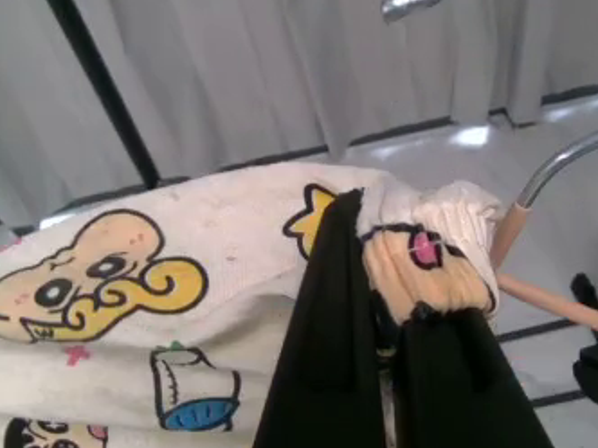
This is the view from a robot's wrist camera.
**So how far away from us is pixel (375, 98) in this picture (m)?**
1.67 m.

**So how far away from us is pixel (184, 47) in this picture (m)?**
1.48 m.

**So how far away from us is pixel (501, 11) in this picture (m)?**
1.45 m.

**So how far away from us is pixel (582, 252) in this picture (m)?**
1.39 m.

